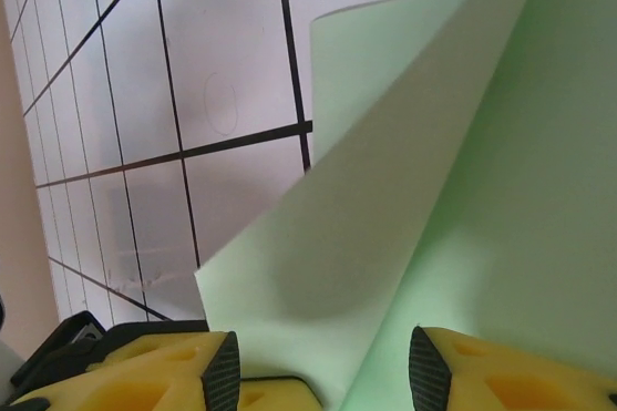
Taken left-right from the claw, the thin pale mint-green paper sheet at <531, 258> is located 45 millimetres to the right.
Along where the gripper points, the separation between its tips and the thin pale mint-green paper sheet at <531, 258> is 11 millimetres.
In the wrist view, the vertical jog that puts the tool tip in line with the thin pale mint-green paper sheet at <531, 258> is 17 millimetres up.
